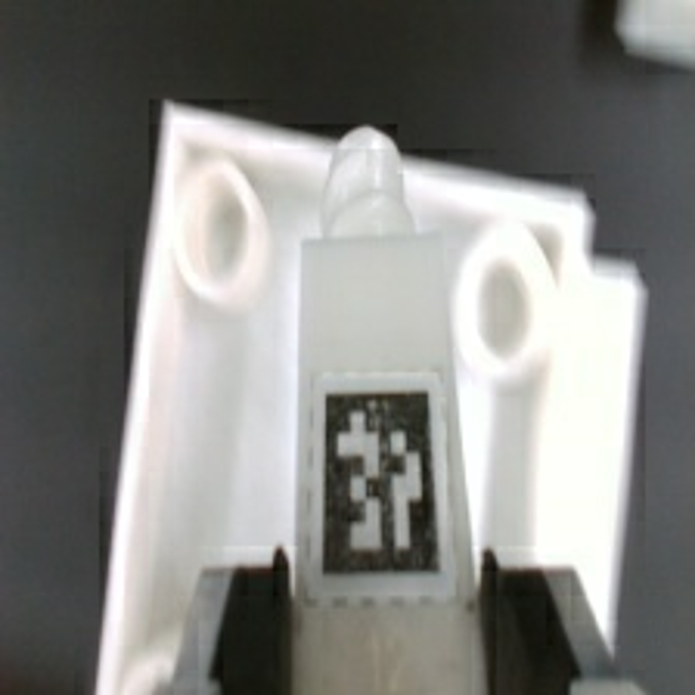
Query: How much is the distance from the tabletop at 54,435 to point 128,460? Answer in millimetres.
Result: Approx. 53 millimetres.
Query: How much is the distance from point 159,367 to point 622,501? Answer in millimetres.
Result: Approx. 194 millimetres.
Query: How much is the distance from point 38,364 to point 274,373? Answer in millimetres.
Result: Approx. 113 millimetres.
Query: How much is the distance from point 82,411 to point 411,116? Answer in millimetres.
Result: Approx. 168 millimetres.
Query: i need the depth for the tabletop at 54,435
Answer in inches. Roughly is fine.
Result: Approx. 9 inches.
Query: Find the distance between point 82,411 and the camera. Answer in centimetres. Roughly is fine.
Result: Approx. 23 centimetres.
